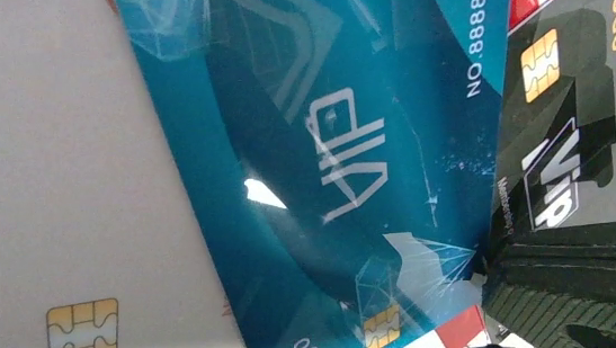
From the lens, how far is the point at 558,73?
9.0 centimetres

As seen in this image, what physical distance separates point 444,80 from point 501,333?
0.281 feet

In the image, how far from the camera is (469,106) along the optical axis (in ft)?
0.263

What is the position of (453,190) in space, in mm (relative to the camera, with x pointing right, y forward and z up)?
(26, 88, -3)

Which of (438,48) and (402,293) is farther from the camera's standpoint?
(402,293)

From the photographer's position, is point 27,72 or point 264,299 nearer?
point 27,72

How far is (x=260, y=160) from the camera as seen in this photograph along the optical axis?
0.215 ft

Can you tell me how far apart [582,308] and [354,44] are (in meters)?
0.064

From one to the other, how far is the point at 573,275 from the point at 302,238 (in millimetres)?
52

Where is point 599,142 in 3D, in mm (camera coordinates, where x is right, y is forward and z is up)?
(65, 109, 7)

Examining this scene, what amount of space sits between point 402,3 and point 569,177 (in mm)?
67

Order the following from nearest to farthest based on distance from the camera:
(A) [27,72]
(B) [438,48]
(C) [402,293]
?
(A) [27,72] < (B) [438,48] < (C) [402,293]

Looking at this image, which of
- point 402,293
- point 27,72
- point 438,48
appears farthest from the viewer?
point 402,293

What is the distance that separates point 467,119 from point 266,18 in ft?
0.134

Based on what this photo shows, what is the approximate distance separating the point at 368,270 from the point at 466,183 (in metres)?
0.024

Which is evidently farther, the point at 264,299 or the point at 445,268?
the point at 445,268

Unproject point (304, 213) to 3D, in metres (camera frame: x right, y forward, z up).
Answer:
(-0.001, 0.073, -0.006)

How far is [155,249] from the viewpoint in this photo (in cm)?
6.4

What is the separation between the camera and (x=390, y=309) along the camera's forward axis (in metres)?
0.095

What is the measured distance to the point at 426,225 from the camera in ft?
0.291

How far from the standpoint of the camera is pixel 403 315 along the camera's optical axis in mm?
99

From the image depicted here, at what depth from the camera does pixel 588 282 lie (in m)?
0.087

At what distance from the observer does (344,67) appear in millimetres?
65
